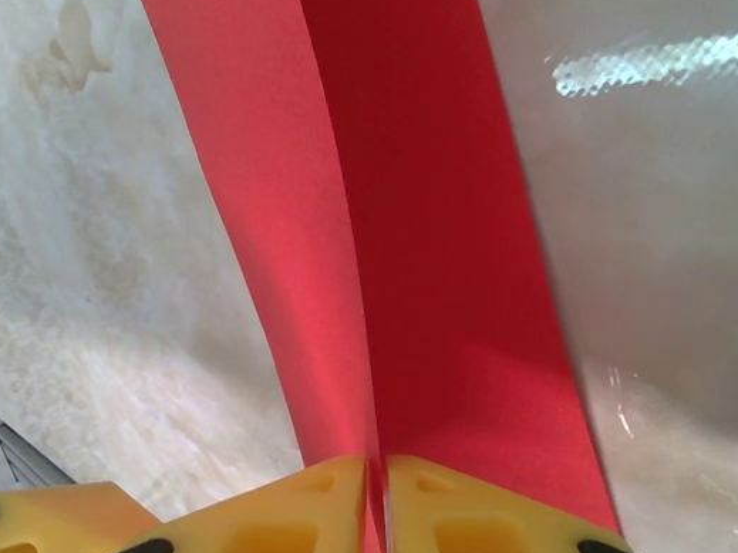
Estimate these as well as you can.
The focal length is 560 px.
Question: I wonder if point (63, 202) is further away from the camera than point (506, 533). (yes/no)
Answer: yes

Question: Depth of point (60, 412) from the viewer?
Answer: 0.397 m

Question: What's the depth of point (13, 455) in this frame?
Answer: 0.614 m

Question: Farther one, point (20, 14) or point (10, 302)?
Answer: point (10, 302)

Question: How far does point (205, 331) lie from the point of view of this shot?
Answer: 0.199 m

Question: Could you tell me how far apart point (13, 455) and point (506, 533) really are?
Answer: 0.700 m

